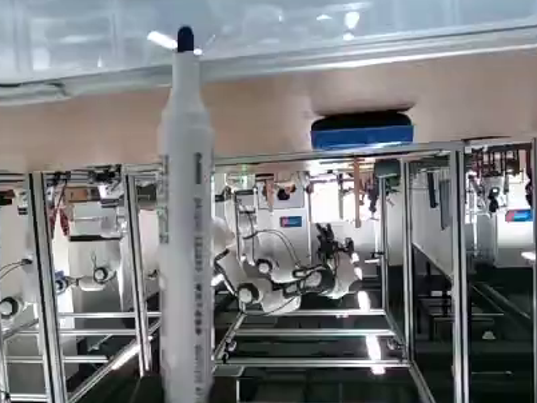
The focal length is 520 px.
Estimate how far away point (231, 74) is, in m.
0.231
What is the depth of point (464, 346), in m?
1.801
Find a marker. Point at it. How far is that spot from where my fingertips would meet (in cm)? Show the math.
Where the fingertips would meet: at (190, 402), depth ≈ 15.6 cm
Marker: at (183, 130), depth ≈ 12.8 cm
Forward = object depth − fingertip depth = 12.8 − 15.6 = -2.8 cm
Right of the fingertips ≈ 0.0 cm
Down from the fingertips ≈ -7.6 cm
Distance = √(forward² + right² + down²) = √((-2.8)² + 0.0² + (-7.6)²) = 8.1 cm
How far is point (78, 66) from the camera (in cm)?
21.5
